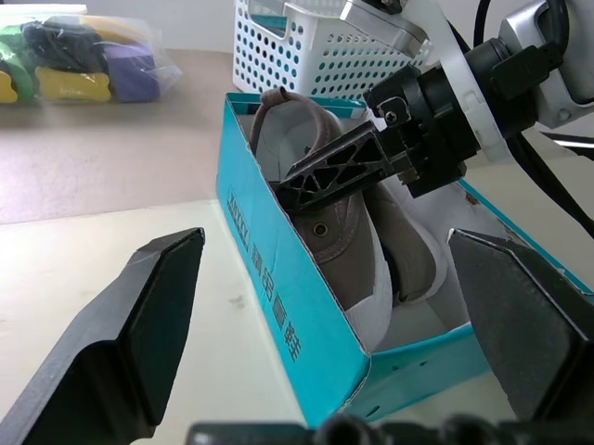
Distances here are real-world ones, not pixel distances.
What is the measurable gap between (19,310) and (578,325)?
0.260 metres

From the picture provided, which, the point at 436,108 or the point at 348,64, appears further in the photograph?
the point at 348,64

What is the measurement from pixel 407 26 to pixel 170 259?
0.498ft

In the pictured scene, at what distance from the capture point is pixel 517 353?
7.4 cm

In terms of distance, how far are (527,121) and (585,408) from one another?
13.5 centimetres

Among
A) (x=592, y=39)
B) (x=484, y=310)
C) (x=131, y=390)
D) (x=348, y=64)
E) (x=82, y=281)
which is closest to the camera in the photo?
(x=131, y=390)

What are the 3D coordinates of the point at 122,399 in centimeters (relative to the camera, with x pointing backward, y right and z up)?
(-6.5, -3.1, -3.2)

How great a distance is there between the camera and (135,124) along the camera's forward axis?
0.399 meters

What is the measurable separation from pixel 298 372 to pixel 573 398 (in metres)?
0.150

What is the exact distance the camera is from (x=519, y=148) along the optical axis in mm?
174

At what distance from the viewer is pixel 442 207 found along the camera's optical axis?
0.818ft

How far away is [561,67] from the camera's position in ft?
0.473

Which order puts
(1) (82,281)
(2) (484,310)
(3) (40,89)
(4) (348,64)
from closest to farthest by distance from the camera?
(2) (484,310) < (1) (82,281) < (3) (40,89) < (4) (348,64)

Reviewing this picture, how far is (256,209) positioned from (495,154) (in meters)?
0.130

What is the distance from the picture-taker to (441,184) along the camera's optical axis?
7.03 inches

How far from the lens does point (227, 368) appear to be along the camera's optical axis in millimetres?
210

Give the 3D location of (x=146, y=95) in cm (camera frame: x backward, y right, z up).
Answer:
(-42.4, -17.7, 15.2)

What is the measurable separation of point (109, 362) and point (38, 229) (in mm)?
252

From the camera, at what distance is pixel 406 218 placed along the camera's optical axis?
0.795 feet

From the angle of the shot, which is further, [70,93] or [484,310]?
[70,93]

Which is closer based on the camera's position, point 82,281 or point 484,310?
point 484,310

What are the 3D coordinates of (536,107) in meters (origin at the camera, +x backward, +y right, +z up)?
(-0.156, 0.104, 0.051)

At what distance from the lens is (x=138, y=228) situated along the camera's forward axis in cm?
28.1
